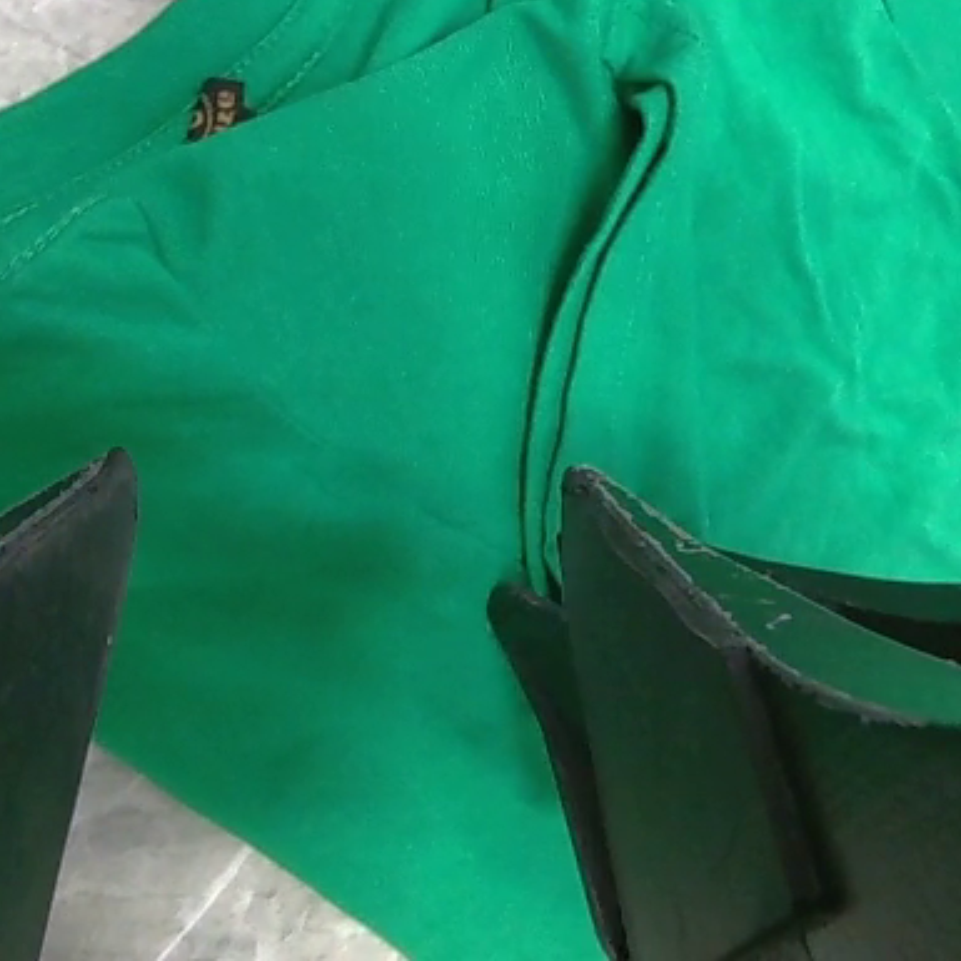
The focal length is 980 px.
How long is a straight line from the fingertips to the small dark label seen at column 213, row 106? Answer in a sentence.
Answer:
The small dark label seen at column 213, row 106 is 7.8cm away.
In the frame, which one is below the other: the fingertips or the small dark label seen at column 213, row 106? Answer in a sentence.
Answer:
In the frame, the fingertips are below the small dark label seen at column 213, row 106.
